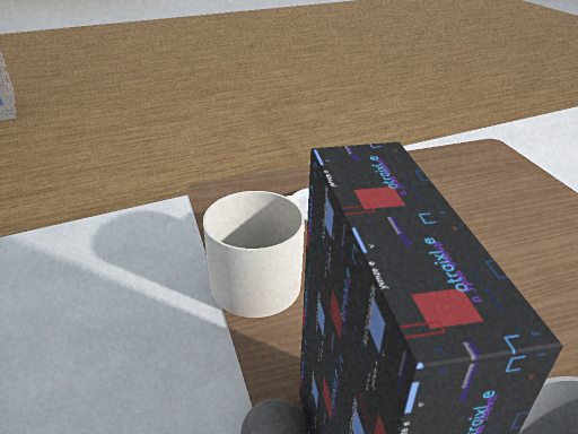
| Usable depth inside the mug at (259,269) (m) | 0.07 m |
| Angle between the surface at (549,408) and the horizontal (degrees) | 88° |
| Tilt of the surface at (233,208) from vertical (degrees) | 0° |
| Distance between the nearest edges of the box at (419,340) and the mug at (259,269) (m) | 0.08 m |
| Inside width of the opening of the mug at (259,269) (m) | 0.08 m |
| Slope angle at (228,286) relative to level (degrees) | 89° |
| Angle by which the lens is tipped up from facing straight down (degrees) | 54° |
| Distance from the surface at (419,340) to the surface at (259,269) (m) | 0.26 m |
